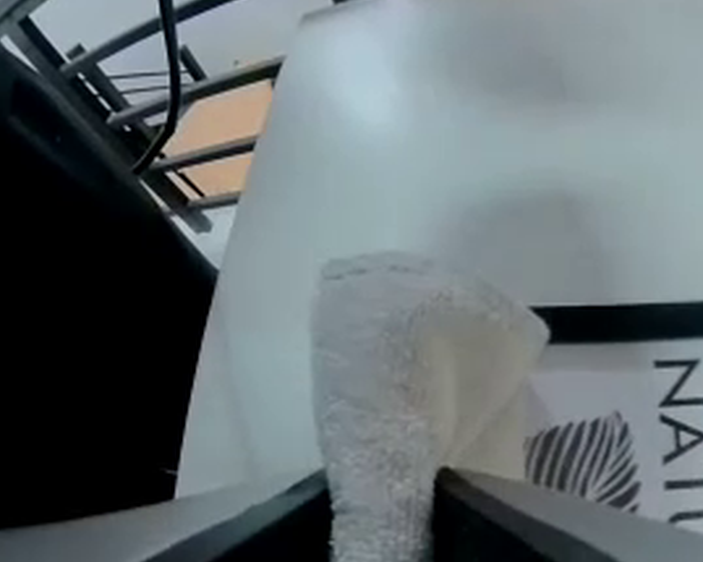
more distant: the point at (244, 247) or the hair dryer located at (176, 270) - can't see any hair dryer
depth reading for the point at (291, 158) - 0.247 m
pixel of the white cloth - (382, 482)
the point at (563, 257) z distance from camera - 0.155 m
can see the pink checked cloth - no
